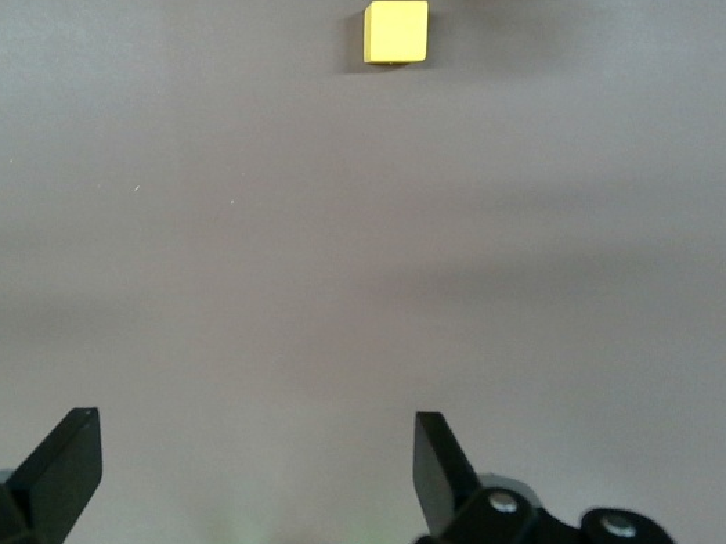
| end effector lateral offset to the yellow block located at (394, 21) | Right: 9.9 cm |
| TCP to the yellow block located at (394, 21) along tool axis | 32.9 cm |
